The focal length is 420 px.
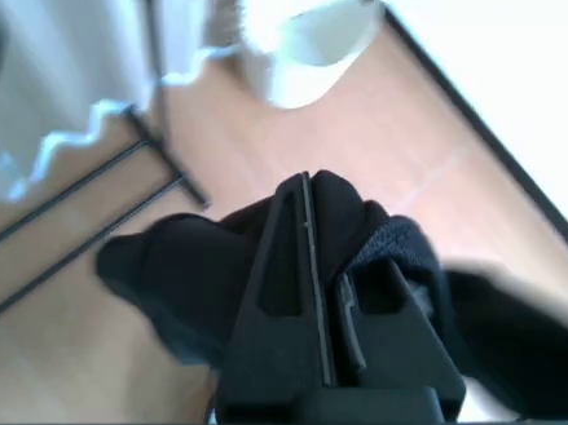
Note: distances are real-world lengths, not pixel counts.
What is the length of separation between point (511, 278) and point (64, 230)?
149.5 centimetres

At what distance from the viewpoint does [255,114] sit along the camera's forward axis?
144.4cm

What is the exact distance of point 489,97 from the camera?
1496mm

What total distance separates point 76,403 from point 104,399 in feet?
0.224

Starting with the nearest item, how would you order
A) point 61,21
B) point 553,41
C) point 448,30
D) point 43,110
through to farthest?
point 61,21 < point 43,110 < point 553,41 < point 448,30

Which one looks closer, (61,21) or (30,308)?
(61,21)

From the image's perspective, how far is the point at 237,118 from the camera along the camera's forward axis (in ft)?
4.674

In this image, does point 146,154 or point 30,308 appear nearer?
point 30,308

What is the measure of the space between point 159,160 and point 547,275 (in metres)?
1.437

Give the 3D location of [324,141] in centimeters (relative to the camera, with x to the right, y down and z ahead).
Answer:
(13.9, -25.0, 148.1)

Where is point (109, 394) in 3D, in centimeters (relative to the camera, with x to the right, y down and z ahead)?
(-47.7, 49.8, 115.4)

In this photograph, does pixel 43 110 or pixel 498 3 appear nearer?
pixel 43 110

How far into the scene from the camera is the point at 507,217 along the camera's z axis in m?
1.580

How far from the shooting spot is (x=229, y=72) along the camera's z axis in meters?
1.458

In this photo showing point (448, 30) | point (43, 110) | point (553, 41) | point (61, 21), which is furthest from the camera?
point (448, 30)

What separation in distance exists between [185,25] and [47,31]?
0.384 meters

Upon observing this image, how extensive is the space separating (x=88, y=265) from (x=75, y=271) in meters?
0.039

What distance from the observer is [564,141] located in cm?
138.1

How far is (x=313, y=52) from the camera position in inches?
59.40

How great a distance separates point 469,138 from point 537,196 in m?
0.330

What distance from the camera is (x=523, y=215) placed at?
5.249 ft

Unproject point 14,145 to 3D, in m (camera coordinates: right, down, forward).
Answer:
(-0.672, -0.169, 1.045)

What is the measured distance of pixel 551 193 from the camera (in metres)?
1.533
